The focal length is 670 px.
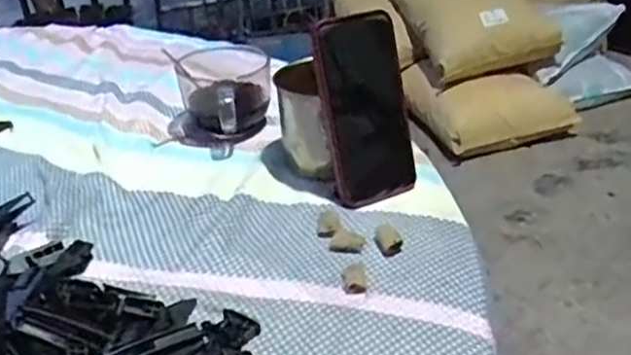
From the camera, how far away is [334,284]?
1.610 feet

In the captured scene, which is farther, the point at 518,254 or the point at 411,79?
the point at 411,79

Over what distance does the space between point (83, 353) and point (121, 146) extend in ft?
1.041

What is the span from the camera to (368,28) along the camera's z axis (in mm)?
560

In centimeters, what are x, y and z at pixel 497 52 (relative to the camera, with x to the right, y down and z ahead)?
(65.9, -45.4, 240.4)

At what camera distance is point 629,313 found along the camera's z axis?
159.4cm

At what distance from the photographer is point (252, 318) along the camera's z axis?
0.468m

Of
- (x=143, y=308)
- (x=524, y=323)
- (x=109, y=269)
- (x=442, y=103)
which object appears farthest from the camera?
(x=442, y=103)

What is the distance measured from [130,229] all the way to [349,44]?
0.786 feet

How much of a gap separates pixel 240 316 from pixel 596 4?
244.0 centimetres

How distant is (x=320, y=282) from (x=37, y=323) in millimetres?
192

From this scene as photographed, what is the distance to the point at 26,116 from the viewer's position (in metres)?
0.766

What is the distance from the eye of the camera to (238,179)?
0.627m

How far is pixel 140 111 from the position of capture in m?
0.747

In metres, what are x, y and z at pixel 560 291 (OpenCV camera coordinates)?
(0.604, 0.280, 1.628)

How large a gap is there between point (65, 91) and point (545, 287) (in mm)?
1280

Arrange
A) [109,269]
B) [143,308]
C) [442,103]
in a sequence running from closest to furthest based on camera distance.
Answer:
[143,308] → [109,269] → [442,103]

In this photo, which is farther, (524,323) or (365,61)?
(524,323)

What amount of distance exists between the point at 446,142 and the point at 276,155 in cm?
174.8

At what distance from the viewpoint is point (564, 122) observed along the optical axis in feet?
7.741

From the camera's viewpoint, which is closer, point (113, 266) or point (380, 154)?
point (113, 266)

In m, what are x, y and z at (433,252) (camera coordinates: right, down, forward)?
(0.092, 0.059, 0.520)

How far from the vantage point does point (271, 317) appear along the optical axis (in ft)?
1.534
